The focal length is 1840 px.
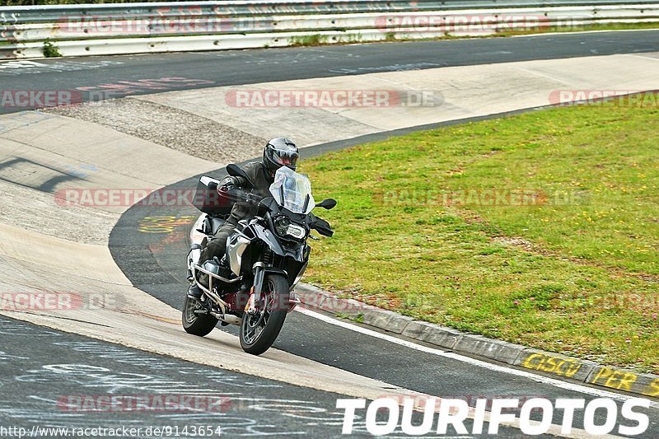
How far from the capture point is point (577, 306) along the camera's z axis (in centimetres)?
1986

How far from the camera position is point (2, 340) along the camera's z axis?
544 inches

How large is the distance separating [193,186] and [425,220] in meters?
6.23

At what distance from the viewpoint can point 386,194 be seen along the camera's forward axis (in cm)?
3039

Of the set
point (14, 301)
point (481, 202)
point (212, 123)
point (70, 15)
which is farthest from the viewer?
point (70, 15)

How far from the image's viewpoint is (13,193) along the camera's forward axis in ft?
92.9

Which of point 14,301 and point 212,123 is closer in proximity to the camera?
point 14,301

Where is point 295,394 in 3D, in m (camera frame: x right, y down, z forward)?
(-0.23, 1.20, 12.62)

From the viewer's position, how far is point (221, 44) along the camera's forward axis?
5272cm

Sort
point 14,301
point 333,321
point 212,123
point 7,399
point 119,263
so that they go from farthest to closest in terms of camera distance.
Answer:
point 212,123
point 119,263
point 333,321
point 14,301
point 7,399

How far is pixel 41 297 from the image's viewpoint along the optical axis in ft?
59.2

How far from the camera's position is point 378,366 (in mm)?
16984

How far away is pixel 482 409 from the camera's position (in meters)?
14.0

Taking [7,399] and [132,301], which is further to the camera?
[132,301]

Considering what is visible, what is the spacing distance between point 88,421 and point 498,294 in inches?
409

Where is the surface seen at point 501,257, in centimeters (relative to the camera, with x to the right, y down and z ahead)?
(220, 49, 2364)

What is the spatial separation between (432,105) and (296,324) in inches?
1045

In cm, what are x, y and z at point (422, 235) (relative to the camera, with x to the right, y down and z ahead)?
(132, 22, 2605)

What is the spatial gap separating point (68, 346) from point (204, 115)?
26.4 m

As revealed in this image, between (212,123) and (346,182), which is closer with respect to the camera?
(346,182)

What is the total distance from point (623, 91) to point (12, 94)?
17232mm

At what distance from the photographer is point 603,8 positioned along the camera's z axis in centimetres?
6669

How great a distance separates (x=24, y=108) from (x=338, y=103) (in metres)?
9.51
